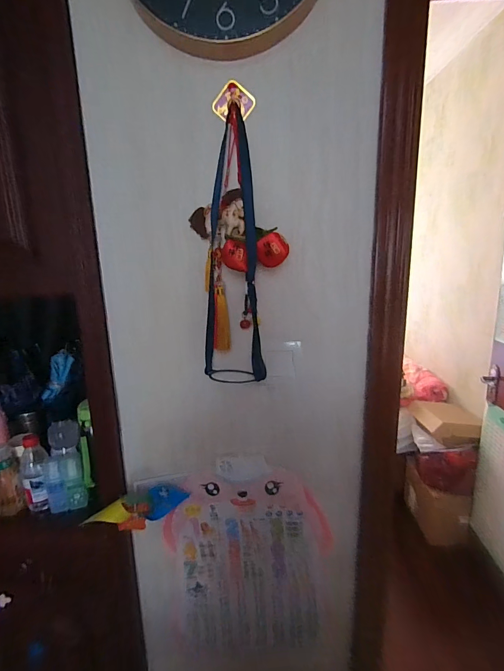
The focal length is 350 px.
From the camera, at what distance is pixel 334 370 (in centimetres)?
69.1

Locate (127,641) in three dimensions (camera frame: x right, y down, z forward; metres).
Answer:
(-0.372, 0.907, 1.029)

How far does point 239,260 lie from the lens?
58.2 cm

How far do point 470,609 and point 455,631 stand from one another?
19.2 cm

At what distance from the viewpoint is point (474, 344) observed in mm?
2020

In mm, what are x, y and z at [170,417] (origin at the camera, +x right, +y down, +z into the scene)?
(-174, 173, 732)

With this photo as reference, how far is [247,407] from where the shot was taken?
0.72 meters

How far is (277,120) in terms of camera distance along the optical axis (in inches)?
23.01

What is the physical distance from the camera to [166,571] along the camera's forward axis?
0.86 m

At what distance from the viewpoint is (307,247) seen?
0.63m

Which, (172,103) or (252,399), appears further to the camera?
(252,399)

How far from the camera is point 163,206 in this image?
0.63 meters

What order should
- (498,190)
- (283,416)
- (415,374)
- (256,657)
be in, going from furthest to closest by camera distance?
(415,374) → (498,190) → (256,657) → (283,416)

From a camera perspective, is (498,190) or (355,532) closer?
(355,532)

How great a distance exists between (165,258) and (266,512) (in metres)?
0.58

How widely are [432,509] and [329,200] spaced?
2164 mm

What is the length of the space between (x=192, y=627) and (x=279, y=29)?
125.1 cm

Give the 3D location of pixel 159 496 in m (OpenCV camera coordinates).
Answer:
(-0.203, 0.350, 0.750)

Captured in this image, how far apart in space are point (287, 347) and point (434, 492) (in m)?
1.94

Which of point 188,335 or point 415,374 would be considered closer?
point 188,335

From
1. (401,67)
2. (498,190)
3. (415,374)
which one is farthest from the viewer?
(415,374)

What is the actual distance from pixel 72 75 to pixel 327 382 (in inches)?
27.93

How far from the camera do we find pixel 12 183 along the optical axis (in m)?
0.60
